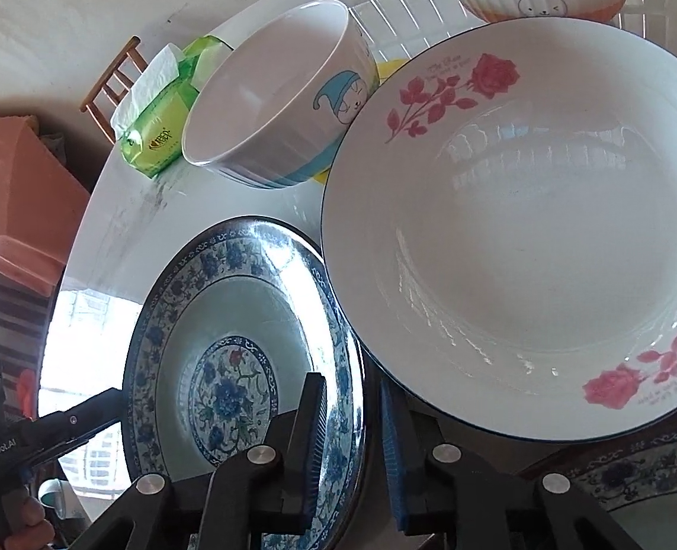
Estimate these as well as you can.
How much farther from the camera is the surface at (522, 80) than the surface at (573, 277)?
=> 25 millimeters
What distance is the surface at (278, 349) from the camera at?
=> 169 millimeters
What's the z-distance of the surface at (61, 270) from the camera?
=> 1752 millimeters
